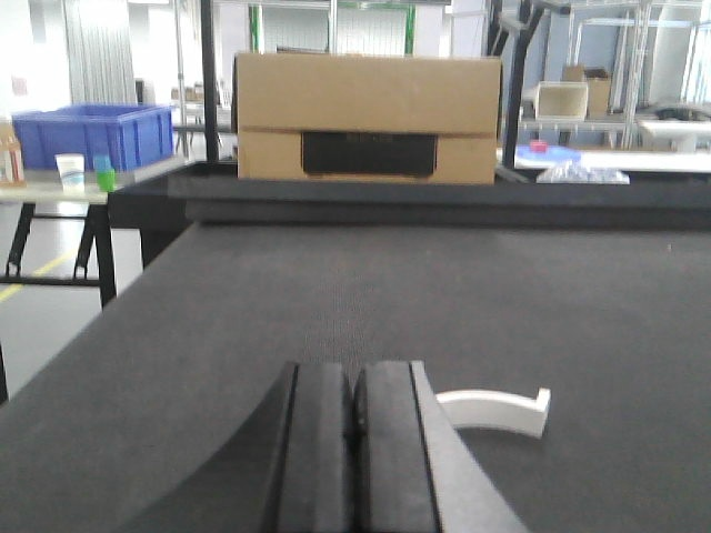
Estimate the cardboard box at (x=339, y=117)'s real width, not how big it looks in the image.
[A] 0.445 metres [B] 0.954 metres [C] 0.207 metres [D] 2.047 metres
C
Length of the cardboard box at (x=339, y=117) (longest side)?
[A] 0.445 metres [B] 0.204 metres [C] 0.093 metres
A
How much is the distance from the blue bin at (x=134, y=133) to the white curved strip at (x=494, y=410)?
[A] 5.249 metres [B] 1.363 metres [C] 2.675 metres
B
